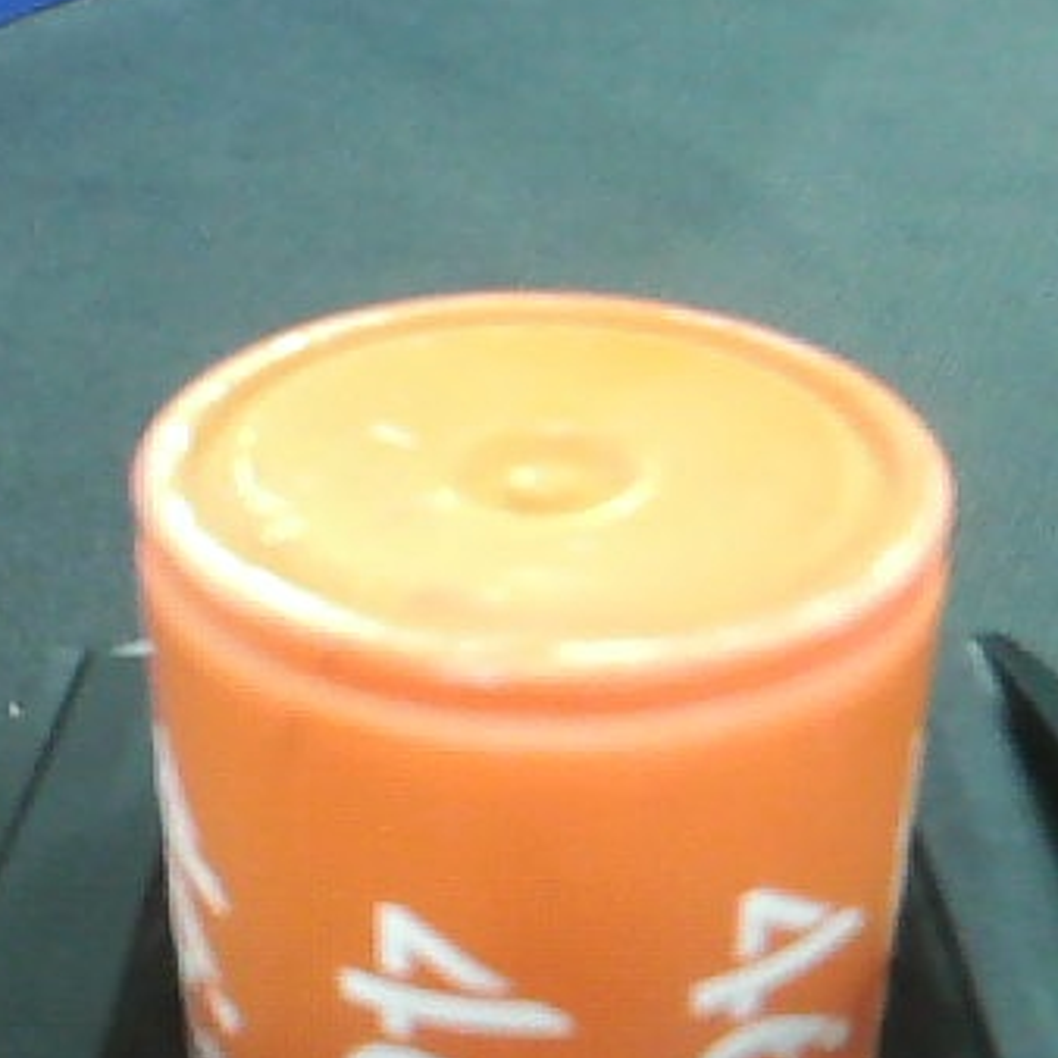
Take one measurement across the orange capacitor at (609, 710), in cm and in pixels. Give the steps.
Real size ≈ 3.7 cm
Edges: (158, 710), (924, 710)
Size in the image = 924 - 158 = 766 px
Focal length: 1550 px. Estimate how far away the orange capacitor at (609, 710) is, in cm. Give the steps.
Distance from the camera = focal length · real size / size in the image = 1550 · 3.7 / 766 = 7.5 cm
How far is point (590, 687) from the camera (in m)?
0.067
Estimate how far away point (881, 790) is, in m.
0.075
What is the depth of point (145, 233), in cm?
42.9
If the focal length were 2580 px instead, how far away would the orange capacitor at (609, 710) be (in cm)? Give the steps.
Distance from the camera = focal length · real size / size in the image = 2580 · 3.7 / 766 = 12.5 cm
